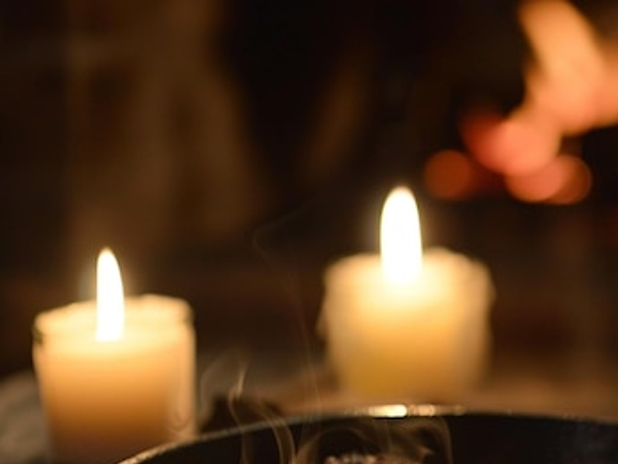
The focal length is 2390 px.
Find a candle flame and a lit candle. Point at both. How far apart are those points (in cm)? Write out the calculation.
Candle flame: at (402, 237), depth ≈ 124.9 cm
Lit candle: at (115, 373), depth ≈ 109.1 cm
Offset across the image ≈ 14.0 cm
Depth offset = 124.9 - 109.1 = 15.8 cm
Straight-line distance = sqrt(offset across the image^2 + depth offset^2) = sqrt(14.0^2 + 15.8^2) = 21.1 cm
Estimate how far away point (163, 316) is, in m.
1.131
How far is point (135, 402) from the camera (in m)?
1.098
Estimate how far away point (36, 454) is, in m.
1.103
